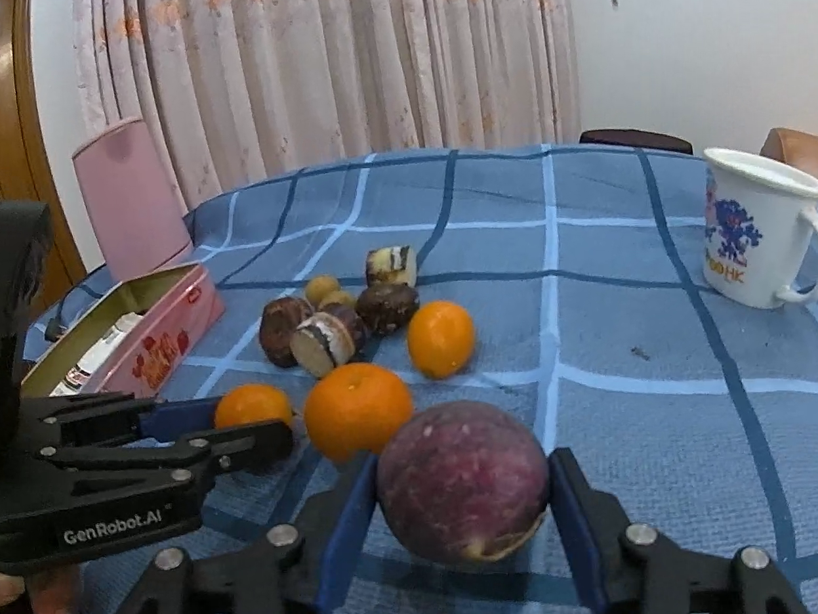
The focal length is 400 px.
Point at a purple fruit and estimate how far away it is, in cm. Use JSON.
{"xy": [463, 477], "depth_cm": 9.4}
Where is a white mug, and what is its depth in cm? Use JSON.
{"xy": [761, 204], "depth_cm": 18.1}
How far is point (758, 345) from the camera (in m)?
0.194
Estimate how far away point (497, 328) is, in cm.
23.1
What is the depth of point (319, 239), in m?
0.376
